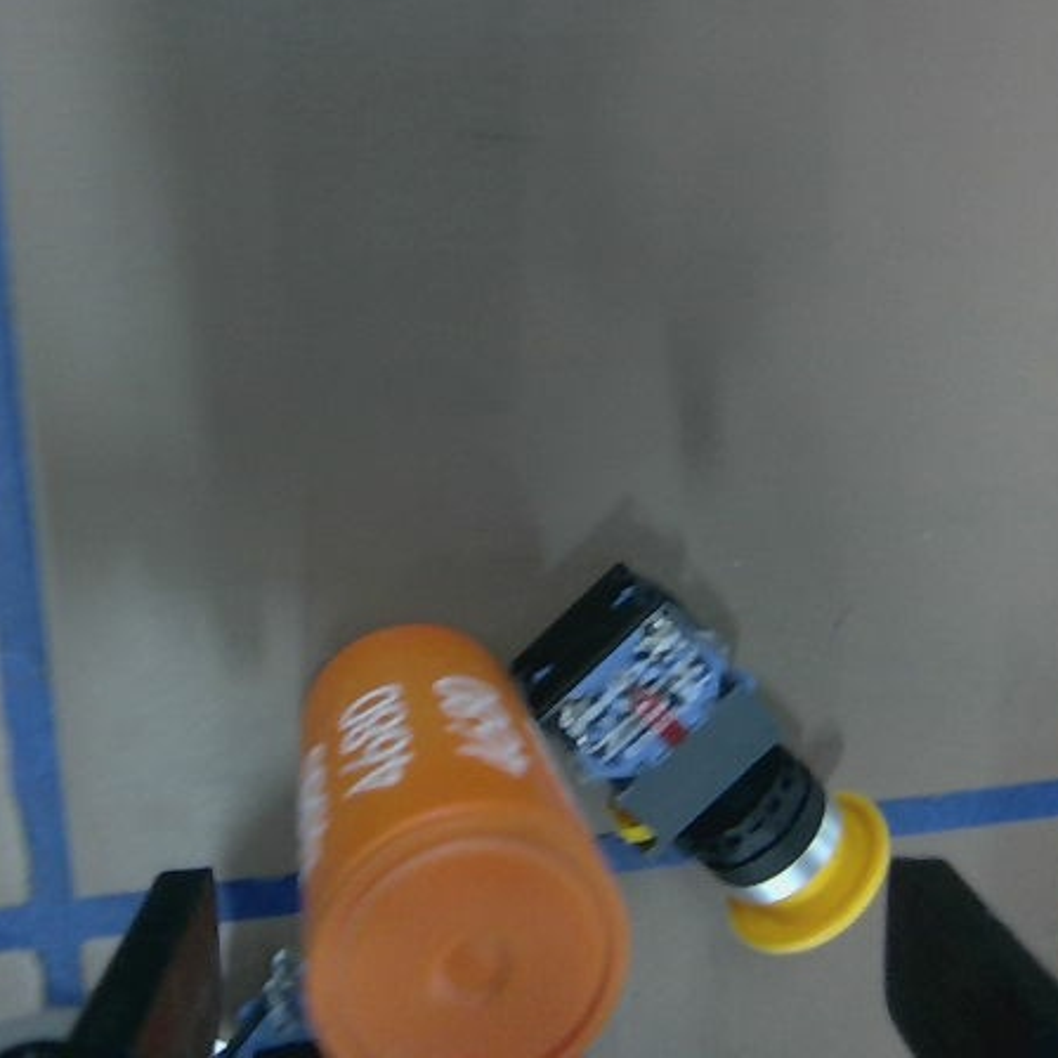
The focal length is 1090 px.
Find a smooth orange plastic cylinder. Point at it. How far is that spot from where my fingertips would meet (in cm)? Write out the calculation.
Where the fingertips would meet: pixel (542, 888), depth ≈ 16.0 cm
Smooth orange plastic cylinder: pixel (464, 910), depth ≈ 15.4 cm
Forward = object depth − fingertip depth = 15.4 − 16.0 = -0.6 cm
Right of the fingertips ≈ -1.2 cm
Down from the fingertips ≈ 0.1 cm
Straight-line distance = √(forward² + right² + down²) = √((-0.6)² + (-1.2)² + 0.1²) = 1.3 cm
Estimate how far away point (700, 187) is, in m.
0.218
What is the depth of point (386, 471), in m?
0.221
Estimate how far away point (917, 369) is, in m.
0.235
